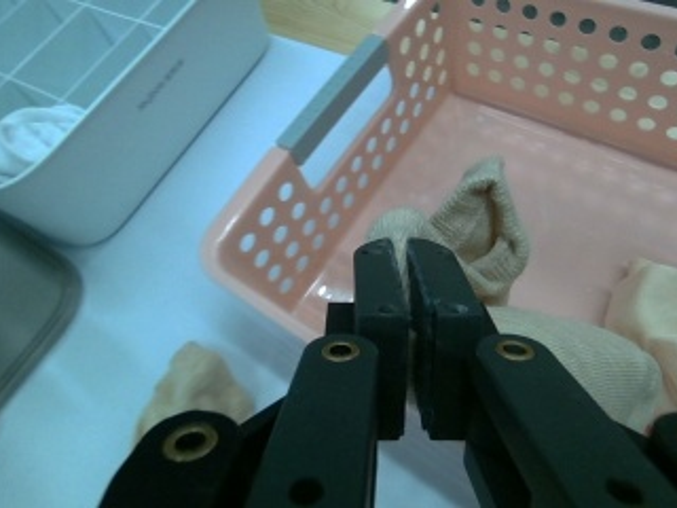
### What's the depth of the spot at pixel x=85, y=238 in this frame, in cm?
roughly 30.9 cm

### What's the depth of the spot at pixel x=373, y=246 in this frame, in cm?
roughly 11.5 cm

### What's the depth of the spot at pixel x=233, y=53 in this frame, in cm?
roughly 33.8 cm

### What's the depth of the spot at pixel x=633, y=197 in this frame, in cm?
roughly 24.6 cm

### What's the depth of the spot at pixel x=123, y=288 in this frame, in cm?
roughly 30.0 cm

